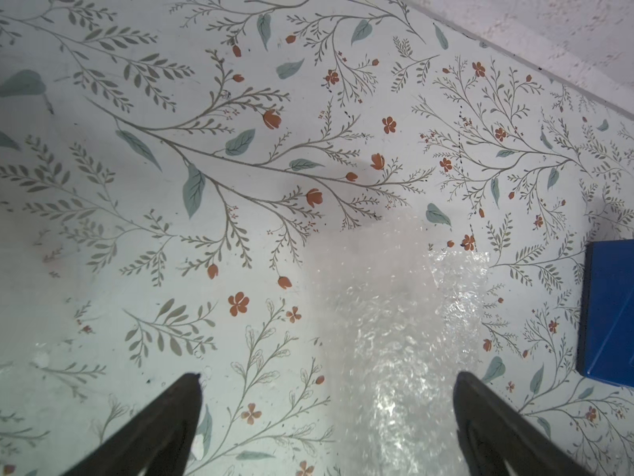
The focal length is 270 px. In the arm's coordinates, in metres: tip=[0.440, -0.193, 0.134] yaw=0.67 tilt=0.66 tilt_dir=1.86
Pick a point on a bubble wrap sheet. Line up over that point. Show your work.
Bubble wrap sheet: at (398, 296)
Going straight down, the gripper lands at: (294, 323)
Gap right in the picture ≈ 0.093 m
Gap up in the picture ≈ 0.018 m
Picture right, in the arm's axes = (cos(yaw), sin(yaw)) = (cos(0.67), sin(0.67)) = (0.784, 0.621)
Picture up, in the arm's axes = (-sin(yaw), cos(yaw)) = (-0.621, 0.784)
Move = gap right × picture right + gap up × picture up = 0.093 × (0.784, 0.621) + 0.018 × (-0.621, 0.784) = (0.062, 0.072) m
Target = tip + move = (0.440, -0.193) + (0.062, 0.072) = (0.502, -0.121) m
Length of the move = √(0.062² + 0.072²) = 0.095 m
Lined up before the move (within 0.02 m)? 0.095 ≥ 0.02, so no
